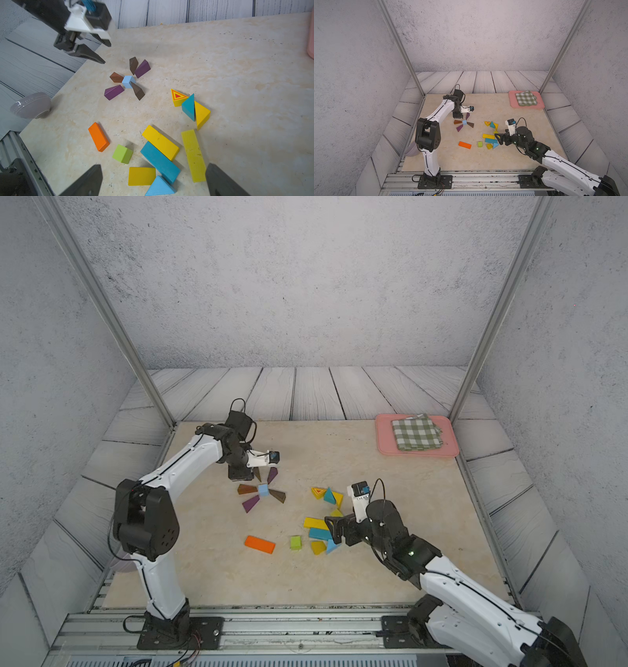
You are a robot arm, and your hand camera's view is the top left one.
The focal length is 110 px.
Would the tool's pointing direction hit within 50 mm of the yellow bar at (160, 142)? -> nope
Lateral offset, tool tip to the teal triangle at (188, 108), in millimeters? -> 74 mm to the right
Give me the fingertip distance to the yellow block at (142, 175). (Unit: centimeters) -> 14.3 cm
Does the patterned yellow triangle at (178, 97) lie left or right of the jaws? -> right
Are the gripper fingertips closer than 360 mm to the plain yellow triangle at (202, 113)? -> yep
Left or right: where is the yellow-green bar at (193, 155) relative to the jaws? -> right
